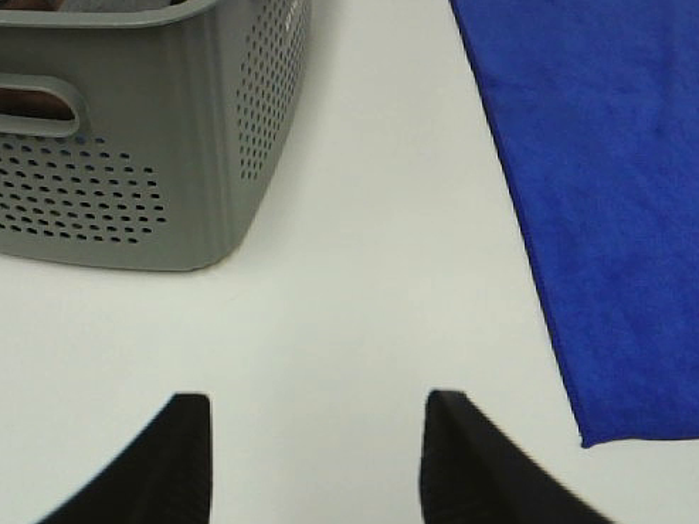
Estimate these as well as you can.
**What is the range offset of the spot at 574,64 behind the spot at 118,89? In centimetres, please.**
27.4 centimetres

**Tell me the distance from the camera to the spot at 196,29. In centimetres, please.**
31.4 centimetres

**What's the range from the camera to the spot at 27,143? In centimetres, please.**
35.7 centimetres

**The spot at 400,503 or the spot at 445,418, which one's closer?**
the spot at 445,418

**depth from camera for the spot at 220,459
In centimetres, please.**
37.2 centimetres

